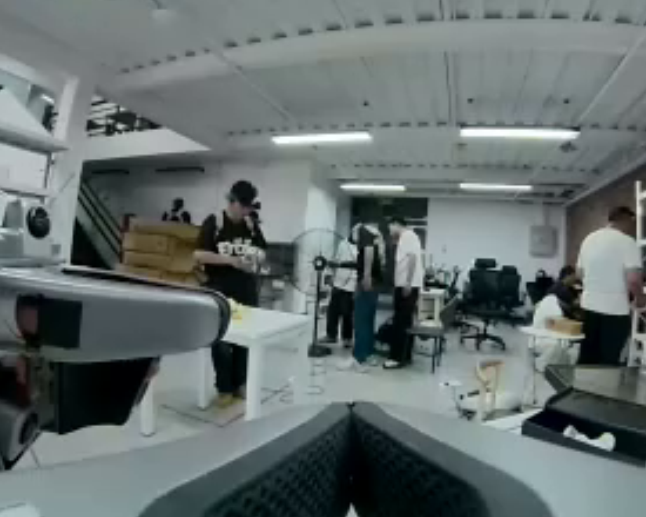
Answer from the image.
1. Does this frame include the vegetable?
No.
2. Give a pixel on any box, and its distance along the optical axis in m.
(614,426), 0.52m
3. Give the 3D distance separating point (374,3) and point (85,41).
Looks like 2.72m.
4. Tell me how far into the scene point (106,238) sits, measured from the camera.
It's 6.20m away.
